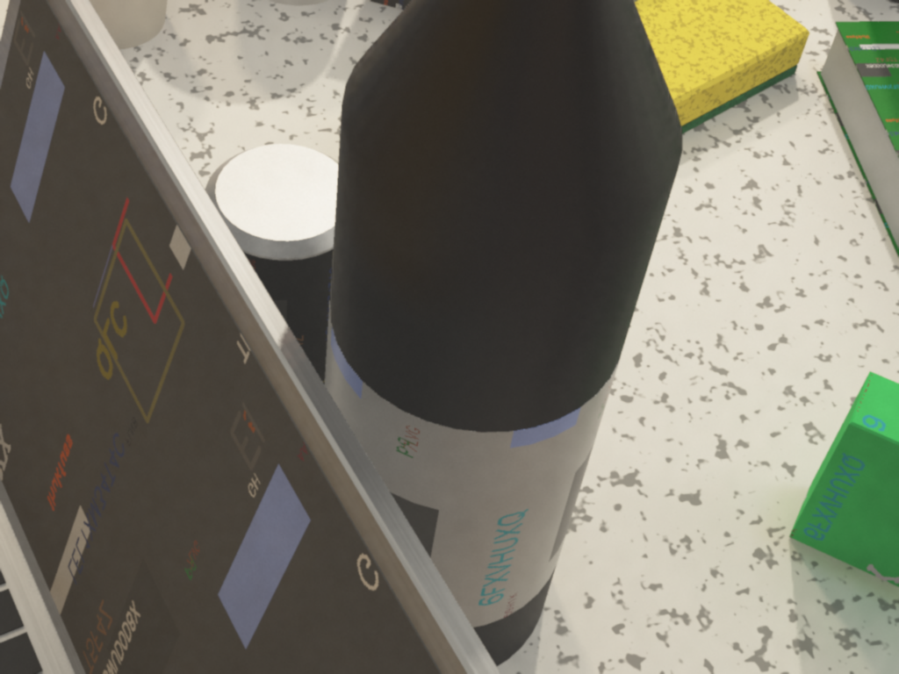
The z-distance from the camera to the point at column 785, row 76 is 760 mm.
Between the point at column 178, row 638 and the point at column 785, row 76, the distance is 469 mm.
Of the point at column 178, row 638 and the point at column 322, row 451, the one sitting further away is the point at column 178, row 638.
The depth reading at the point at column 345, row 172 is 375 mm.
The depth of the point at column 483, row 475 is 426 mm.
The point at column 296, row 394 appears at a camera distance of 368 mm.
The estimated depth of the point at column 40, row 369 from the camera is 498 mm.
